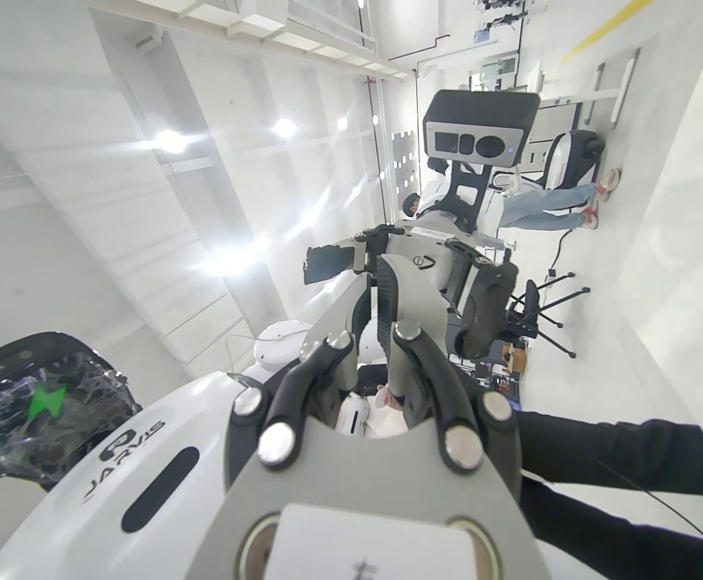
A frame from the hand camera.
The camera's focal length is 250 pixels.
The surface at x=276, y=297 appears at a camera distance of three hundred seventy-one centimetres.
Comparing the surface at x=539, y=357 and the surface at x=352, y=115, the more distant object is the surface at x=352, y=115.
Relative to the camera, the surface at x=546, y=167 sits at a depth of two hundred forty-one centimetres.
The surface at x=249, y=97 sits three hundred twenty-four centimetres from the camera.
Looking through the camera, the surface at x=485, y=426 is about six centimetres away.
